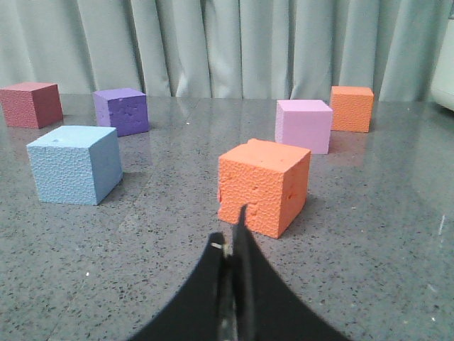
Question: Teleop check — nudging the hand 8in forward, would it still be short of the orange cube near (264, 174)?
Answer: No

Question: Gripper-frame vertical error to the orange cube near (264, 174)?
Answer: 1.3in down

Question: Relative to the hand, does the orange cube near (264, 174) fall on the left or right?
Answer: Right

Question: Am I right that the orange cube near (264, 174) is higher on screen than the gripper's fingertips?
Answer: Yes

